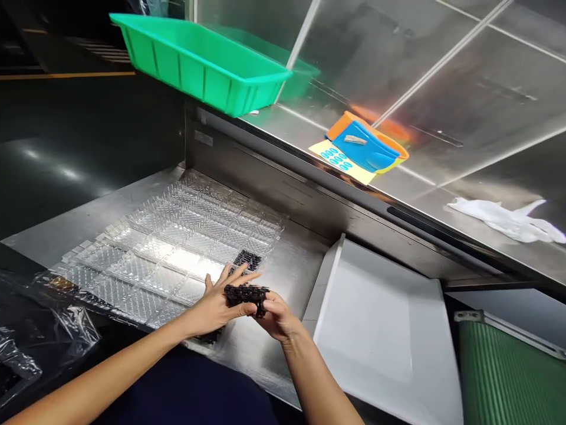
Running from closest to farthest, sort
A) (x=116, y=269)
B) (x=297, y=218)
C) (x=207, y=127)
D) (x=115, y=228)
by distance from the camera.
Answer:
(x=116, y=269) < (x=115, y=228) < (x=207, y=127) < (x=297, y=218)

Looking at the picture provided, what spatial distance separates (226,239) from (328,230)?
0.421 meters

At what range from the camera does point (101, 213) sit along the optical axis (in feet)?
1.641

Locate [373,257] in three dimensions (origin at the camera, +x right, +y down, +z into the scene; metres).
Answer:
(0.319, 0.217, 0.706)

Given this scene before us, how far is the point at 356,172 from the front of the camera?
0.354 m

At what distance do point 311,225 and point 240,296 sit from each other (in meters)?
0.532

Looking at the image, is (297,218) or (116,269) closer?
(116,269)

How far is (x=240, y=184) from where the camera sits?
72.4 centimetres

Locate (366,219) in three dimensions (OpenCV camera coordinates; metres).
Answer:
(0.268, 0.032, 0.645)

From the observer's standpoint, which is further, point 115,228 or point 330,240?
point 330,240

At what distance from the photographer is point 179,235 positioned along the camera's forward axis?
54.4cm

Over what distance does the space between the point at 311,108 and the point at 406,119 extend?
18.5cm

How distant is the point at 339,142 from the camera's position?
382 mm

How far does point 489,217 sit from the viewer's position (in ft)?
1.395

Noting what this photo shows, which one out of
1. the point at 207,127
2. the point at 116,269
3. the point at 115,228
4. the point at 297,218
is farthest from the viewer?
the point at 297,218

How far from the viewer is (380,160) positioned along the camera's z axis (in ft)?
1.155

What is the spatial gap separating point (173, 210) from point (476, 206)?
772 millimetres

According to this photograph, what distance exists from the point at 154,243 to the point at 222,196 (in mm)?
310

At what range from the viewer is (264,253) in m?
0.605

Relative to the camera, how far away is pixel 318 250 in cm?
72.6

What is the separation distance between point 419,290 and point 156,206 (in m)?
1.013

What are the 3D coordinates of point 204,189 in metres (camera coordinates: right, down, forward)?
(-0.297, -0.115, 0.679)
